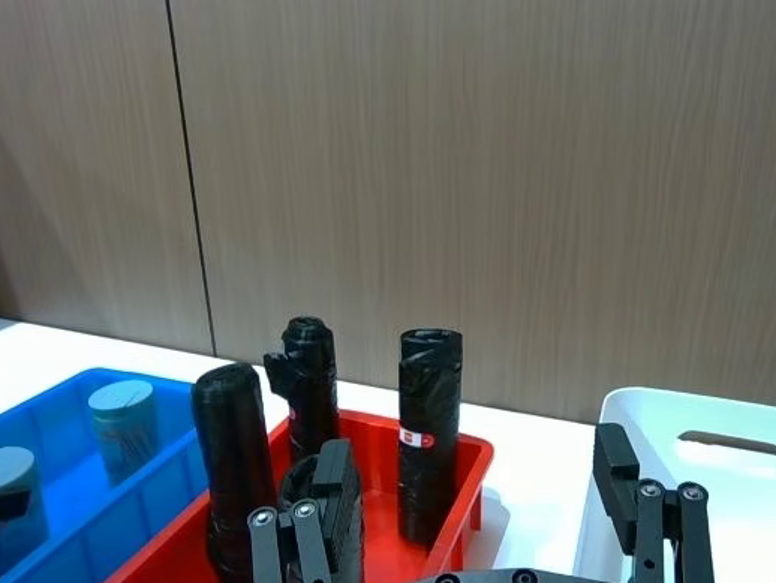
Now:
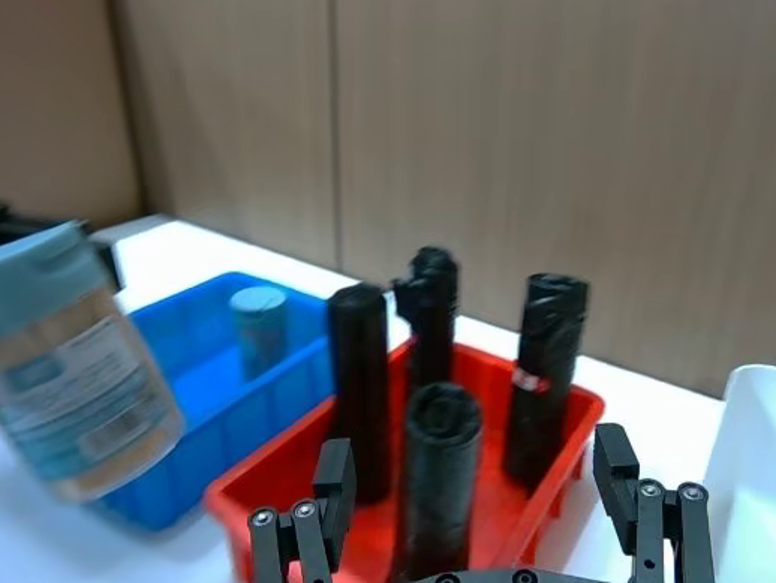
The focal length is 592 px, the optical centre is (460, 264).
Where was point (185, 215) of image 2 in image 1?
[32, 315]
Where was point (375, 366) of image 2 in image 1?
[252, 448]
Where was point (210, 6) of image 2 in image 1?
[45, 93]
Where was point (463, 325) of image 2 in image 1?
[344, 391]
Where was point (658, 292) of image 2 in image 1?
[532, 333]
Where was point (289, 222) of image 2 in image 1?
[154, 309]
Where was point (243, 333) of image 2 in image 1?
[105, 434]
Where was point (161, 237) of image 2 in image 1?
[3, 342]
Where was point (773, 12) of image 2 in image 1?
[592, 71]
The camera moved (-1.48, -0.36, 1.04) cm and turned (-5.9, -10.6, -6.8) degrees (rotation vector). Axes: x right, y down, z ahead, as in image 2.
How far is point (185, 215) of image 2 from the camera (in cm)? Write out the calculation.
In image 1: (32, 315)
Lens distortion: small
With the camera's turn undone = (32, 315) rotated by (5.9, 10.6, 6.8) degrees = (181, 212)
Disparity in x = 181 − 185 = -4 px, too small to triangulate
Depth ≈ 91.1 cm
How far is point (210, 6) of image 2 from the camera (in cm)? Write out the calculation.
In image 1: (45, 93)
Lens distortion: small
With the camera's turn undone = (45, 93) rotated by (5.9, 10.6, 6.8) degrees = (203, 6)
Disparity in x = 203 − 210 = -7 px, too small to triangulate
Depth ≈ 73.7 cm
